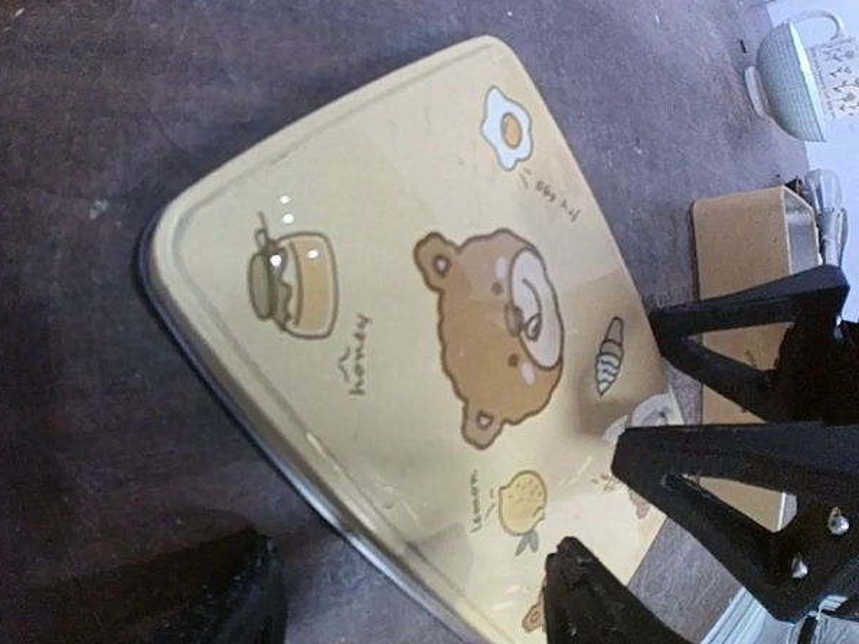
Depth aside, aligning with the bear-picture lid at (395,284) needs a move of 0 cm to the left and 5 cm up.
The gripper's remaining advance to be level with the bear-picture lid at (395,284) is 3 cm.
